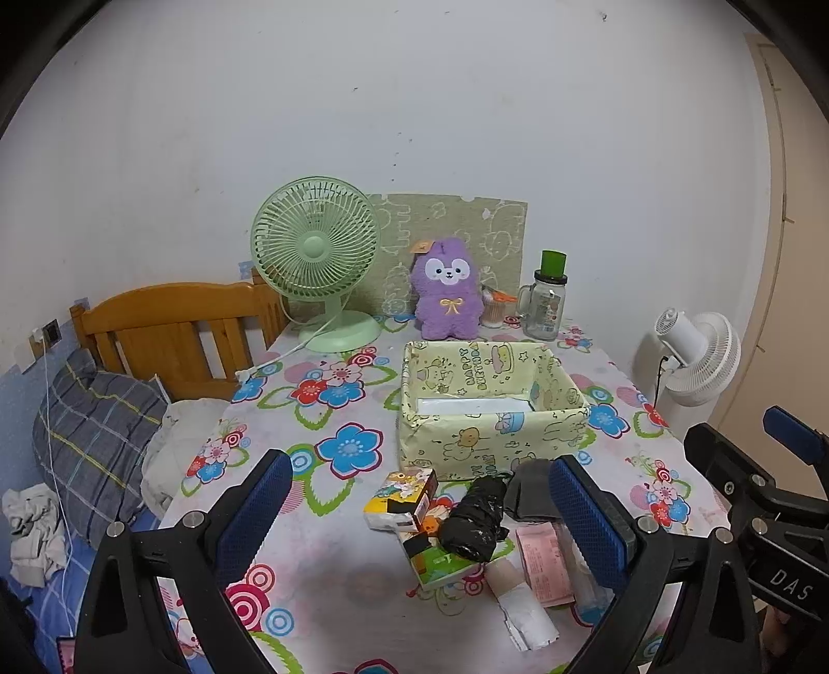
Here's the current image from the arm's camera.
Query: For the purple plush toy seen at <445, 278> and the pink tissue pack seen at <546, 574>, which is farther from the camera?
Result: the purple plush toy
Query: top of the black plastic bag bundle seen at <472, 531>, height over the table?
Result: roughly 55 millimetres
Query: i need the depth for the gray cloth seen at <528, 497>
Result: roughly 279 millimetres
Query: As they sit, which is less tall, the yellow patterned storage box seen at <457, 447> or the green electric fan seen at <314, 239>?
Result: the yellow patterned storage box
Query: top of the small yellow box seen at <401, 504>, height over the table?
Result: roughly 45 millimetres
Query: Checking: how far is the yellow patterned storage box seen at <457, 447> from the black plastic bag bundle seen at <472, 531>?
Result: roughly 91 millimetres
